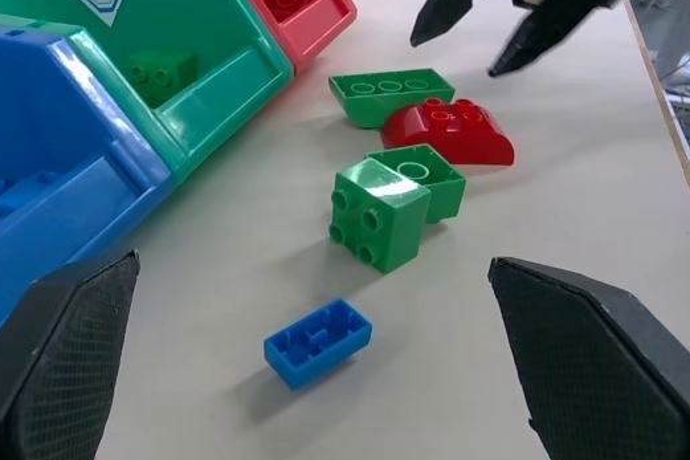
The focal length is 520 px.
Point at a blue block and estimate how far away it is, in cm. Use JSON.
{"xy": [302, 351], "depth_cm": 16.4}
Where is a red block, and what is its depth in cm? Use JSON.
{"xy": [461, 130], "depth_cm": 25.3}
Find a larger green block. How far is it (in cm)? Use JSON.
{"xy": [379, 206], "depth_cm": 19.1}
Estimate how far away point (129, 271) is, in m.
0.096
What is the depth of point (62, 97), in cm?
18.4
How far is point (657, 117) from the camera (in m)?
0.300
